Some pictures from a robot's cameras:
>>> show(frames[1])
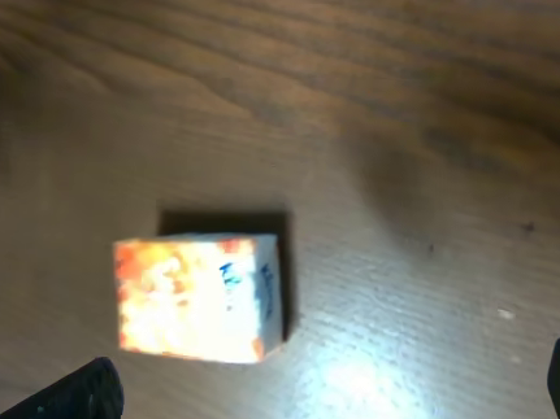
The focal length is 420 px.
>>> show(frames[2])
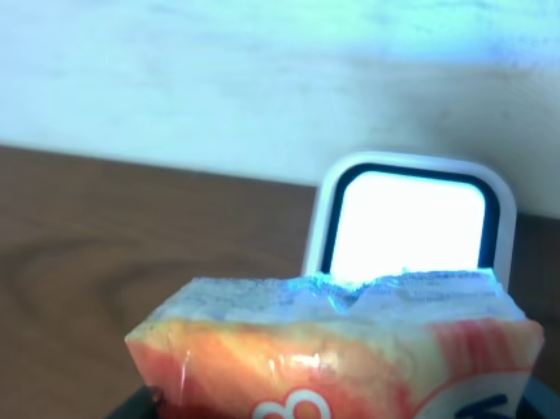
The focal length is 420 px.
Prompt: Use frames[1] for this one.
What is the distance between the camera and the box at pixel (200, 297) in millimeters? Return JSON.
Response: {"answer_mm": 175}

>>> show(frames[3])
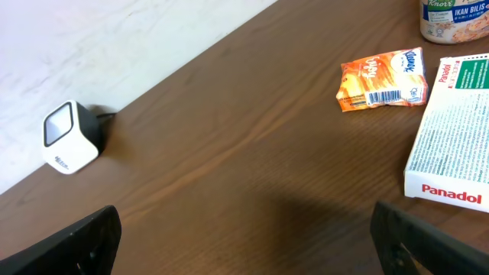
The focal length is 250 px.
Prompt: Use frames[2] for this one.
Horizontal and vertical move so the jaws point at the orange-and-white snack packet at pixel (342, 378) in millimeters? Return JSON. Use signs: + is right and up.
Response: {"right_mm": 3, "up_mm": 25}

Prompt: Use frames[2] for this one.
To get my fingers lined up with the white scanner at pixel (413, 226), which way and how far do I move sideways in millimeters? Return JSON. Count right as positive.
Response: {"right_mm": 38}

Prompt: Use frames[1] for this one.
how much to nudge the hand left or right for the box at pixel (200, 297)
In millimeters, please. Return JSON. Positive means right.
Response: {"right_mm": -52}

